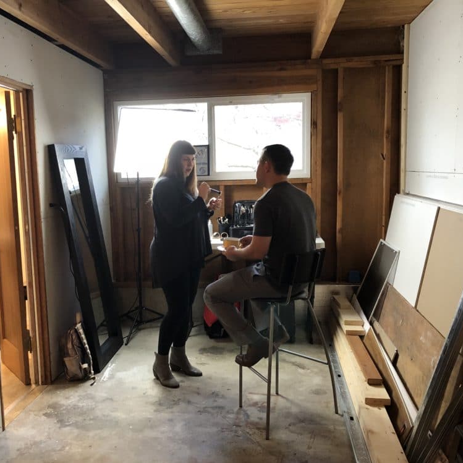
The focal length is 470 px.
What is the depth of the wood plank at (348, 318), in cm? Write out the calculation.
Edges: (336, 295), (358, 335)
Real span ≈ 32.9 cm
Apparent span = √((358 − 336)² + (335 − 295)²) = 46 px
Depth = focal length × real span / apparent span = 470 × 32.9 / 46 = 336.2 cm
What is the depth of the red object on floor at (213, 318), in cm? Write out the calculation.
Edges: (203, 312), (238, 310)
Real span ≈ 28.7 cm
Apparent span = √((238 − 203)² + (312 − 310)²) = 35 px
Depth = focal length × real span / apparent span = 470 × 28.7 / 35 = 385.4 cm
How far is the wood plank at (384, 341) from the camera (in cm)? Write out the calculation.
Edges: (372, 319), (396, 359)
Real span ≈ 30.0 cm
Apparent span = √((396 − 372)² + (359 − 319)²) = 47 px
Depth = focal length × real span / apparent span = 470 × 30.0 / 47 = 300.0 cm
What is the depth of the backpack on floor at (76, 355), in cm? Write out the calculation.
Edges: (75, 324), (85, 380)
Real span ≈ 38.4 cm
Apparent span = √((85 − 75)² + (380 − 324)²) = 57 px
Depth = focal length × real span / apparent span = 470 × 38.4 / 57 = 316.6 cm
